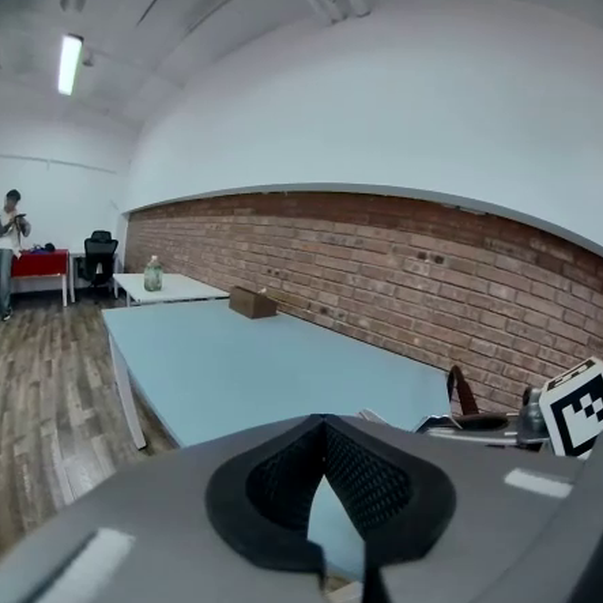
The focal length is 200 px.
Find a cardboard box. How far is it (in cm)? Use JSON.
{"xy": [249, 304], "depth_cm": 88.6}
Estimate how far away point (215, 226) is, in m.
1.344
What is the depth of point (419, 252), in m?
0.780
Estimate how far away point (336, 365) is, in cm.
65.5
